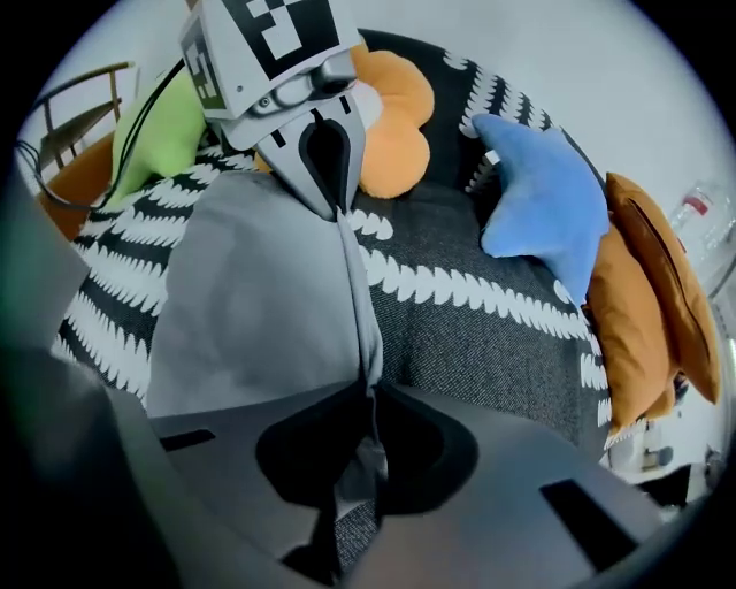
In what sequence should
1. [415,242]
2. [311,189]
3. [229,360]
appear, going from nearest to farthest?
[229,360], [311,189], [415,242]

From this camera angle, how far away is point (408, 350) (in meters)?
0.124

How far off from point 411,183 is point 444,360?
0.787 ft

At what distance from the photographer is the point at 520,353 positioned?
13.5cm

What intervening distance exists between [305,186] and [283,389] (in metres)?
0.157

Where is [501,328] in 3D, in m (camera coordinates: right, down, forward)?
(0.128, 0.033, 0.147)

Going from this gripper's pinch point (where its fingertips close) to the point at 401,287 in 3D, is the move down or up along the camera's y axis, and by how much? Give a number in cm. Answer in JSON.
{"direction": "up", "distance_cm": 6.0}

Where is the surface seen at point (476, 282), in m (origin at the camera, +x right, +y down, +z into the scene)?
(0.115, -0.014, 0.175)

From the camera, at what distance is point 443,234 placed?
0.217m

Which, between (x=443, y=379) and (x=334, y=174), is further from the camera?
(x=334, y=174)

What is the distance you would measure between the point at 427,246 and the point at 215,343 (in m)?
0.220

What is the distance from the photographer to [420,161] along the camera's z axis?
8.55 inches

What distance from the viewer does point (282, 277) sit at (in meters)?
0.117

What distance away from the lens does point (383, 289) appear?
14.8 centimetres

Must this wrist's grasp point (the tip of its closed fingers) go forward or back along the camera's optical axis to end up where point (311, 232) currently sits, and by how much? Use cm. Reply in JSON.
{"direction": "forward", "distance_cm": 3.3}

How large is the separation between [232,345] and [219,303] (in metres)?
0.030

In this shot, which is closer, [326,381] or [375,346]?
[326,381]

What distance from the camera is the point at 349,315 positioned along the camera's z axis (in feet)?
0.407

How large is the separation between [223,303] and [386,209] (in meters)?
0.212

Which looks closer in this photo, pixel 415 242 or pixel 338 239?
pixel 338 239

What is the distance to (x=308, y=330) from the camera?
11.5 centimetres

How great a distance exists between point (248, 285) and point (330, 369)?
83 millimetres

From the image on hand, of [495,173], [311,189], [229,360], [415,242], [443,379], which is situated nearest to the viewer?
[229,360]

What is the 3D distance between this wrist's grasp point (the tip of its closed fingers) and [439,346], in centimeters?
6.5

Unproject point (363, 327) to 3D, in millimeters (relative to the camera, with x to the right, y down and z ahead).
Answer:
(-6, 23, 124)

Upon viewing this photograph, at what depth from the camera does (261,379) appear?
0.098 m

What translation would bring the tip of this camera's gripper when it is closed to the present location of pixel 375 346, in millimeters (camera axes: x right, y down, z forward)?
(10, -14, 22)
